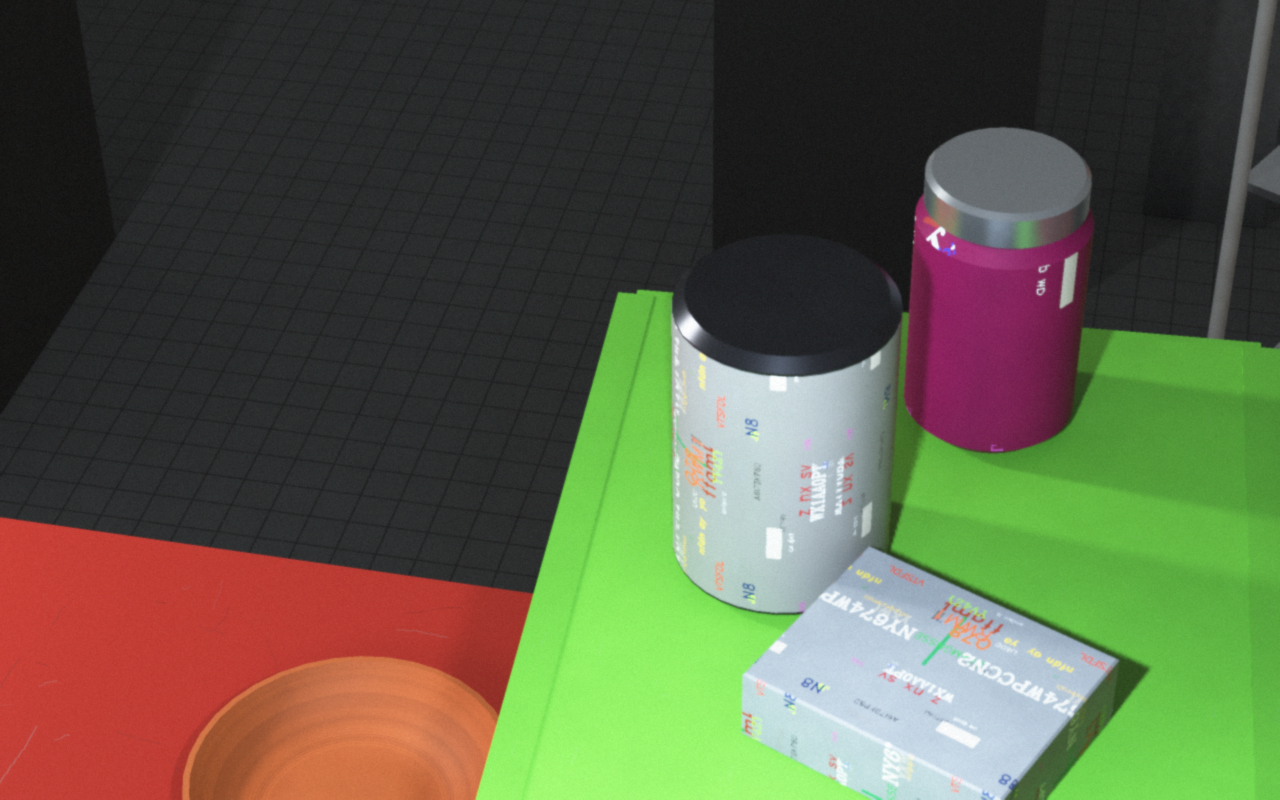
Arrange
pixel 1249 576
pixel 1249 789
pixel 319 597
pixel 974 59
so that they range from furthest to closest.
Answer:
pixel 974 59 > pixel 319 597 > pixel 1249 576 > pixel 1249 789

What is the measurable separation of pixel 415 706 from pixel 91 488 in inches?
58.71

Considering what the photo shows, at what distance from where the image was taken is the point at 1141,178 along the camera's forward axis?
307.5 centimetres

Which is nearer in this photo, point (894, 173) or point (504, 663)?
point (504, 663)

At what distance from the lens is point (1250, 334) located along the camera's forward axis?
2.838 m

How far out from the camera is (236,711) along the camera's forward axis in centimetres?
122.5

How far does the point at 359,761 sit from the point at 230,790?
0.063m

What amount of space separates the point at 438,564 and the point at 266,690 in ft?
4.369

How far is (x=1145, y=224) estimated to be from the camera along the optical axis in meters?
3.002

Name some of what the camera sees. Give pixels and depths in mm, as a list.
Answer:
- jar (998, 289): 895 mm

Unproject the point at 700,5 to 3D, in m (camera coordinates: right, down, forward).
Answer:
(0.078, -0.510, 3.398)

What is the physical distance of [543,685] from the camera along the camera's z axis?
0.858m

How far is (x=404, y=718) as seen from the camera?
124.1 cm

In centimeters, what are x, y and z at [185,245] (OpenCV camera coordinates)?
(-51.7, -17.6, 299.3)

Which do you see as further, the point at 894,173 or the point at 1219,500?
the point at 894,173

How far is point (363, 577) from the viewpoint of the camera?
1.336 m

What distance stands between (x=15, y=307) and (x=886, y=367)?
206.3 cm

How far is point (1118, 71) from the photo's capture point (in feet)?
10.694
